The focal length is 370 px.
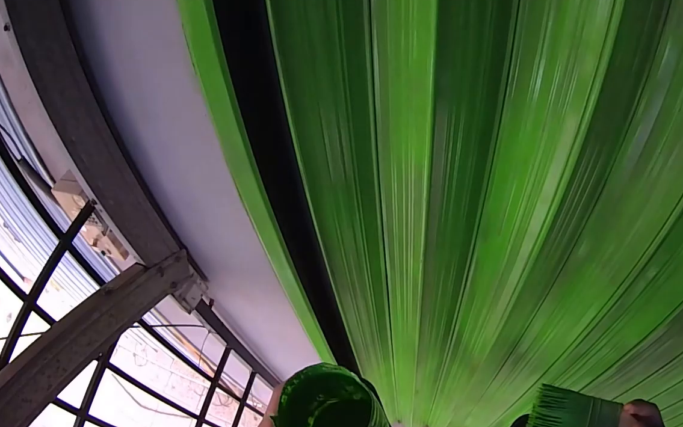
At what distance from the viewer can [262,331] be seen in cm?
86.0

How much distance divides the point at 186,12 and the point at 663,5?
0.469m

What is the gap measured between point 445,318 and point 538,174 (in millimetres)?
456

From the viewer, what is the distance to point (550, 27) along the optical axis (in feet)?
0.932

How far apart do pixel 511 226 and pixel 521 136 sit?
5.72 inches

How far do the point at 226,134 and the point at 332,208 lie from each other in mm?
205

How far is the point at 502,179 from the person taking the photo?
17.96 inches

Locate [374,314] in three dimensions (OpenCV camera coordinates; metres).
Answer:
(0.071, 0.230, 0.820)

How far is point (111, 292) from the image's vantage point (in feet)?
1.681

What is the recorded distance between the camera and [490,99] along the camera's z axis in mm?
384

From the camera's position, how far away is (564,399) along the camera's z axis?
0.740ft

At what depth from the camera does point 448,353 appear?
0.907m

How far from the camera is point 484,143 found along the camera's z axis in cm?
43.0

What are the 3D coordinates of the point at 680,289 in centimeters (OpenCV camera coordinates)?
(58.5, 12.9, 43.6)

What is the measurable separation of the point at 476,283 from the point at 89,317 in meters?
0.673

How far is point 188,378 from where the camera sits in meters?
2.051

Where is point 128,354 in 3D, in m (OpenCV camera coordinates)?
(-1.525, 0.928, 2.136)
